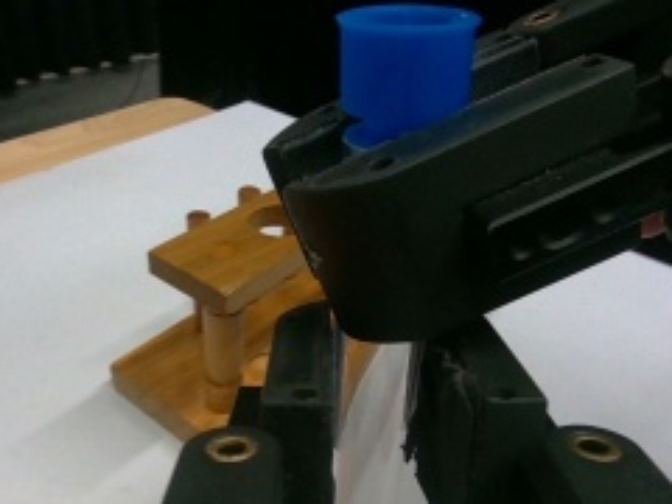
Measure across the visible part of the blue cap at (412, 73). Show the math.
True span ≈ 1.5 cm
Endpoints: (340, 77), (468, 71)
Apparent span = √((468 − 340)² + (77 − 71)²) = 128 px
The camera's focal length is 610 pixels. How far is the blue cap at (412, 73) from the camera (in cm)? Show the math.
Depth = focal length × true span / apparent span = 610 × 1.5 / 128 = 7.1 cm
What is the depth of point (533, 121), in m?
0.067
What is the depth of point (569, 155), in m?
0.070
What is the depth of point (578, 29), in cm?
10.0
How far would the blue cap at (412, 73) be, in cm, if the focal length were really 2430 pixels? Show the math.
Depth = focal length × true span / apparent span = 2430 × 1.5 / 128 = 28.5 cm
